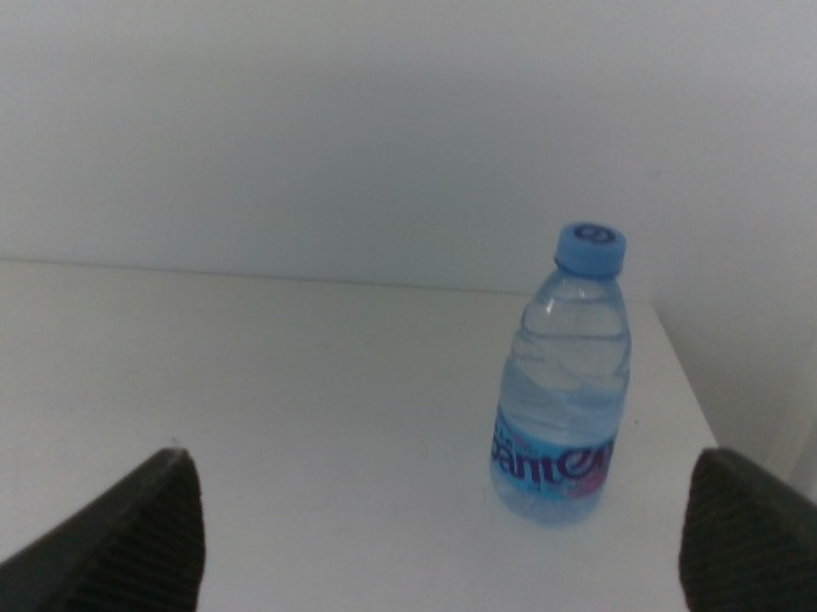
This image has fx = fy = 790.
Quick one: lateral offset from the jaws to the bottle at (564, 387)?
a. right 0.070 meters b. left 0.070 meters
a
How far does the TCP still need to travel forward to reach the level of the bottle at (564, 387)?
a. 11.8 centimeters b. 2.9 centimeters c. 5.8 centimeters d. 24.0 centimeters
d
